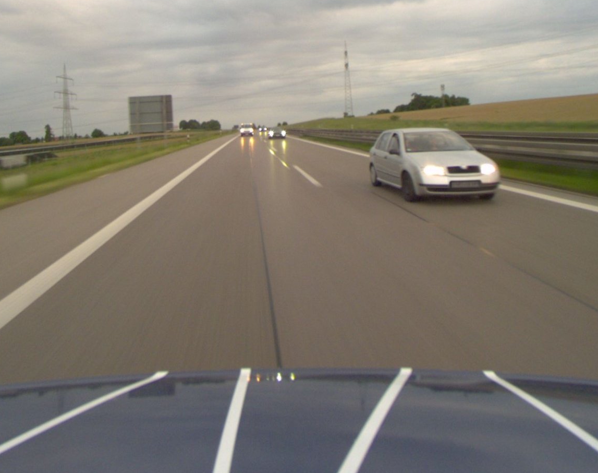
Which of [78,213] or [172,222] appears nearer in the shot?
[172,222]

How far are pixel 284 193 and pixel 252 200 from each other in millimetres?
1298

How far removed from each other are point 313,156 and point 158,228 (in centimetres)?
1710

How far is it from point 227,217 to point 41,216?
3.88 m

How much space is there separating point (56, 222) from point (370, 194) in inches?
268

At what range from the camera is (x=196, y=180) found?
1489 centimetres

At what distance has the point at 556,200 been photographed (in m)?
10.6

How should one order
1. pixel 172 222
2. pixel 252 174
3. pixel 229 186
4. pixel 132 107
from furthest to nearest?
pixel 132 107 → pixel 252 174 → pixel 229 186 → pixel 172 222

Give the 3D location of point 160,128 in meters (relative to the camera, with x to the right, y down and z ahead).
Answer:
(-12.66, -9.53, 41.04)

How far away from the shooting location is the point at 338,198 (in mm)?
10978

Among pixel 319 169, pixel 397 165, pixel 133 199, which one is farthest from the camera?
pixel 319 169

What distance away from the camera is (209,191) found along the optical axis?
12.1 m

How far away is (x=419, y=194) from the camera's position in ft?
37.1

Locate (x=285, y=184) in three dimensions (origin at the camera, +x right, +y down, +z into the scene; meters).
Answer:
(-0.43, -1.49, 13.61)

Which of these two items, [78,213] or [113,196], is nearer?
[78,213]

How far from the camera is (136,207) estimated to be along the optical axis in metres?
10.0

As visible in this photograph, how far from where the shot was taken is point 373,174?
1231cm

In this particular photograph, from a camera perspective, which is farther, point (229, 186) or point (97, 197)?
point (229, 186)

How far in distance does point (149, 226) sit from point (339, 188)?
19.1ft

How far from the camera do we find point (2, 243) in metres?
6.99

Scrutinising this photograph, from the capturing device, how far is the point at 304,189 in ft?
40.5

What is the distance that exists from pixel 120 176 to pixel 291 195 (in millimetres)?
8061

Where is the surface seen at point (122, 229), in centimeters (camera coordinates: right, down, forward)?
(-300, -10, 786)
